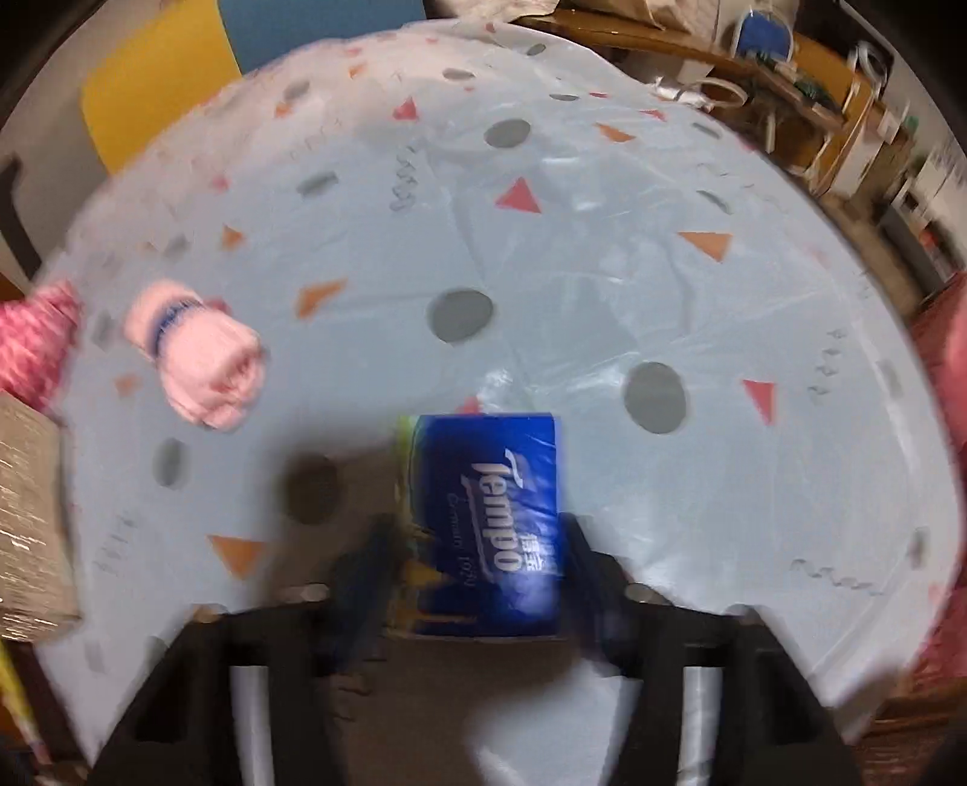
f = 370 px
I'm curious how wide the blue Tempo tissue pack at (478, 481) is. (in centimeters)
~4 cm.
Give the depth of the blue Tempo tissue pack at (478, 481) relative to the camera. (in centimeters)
~10 cm.
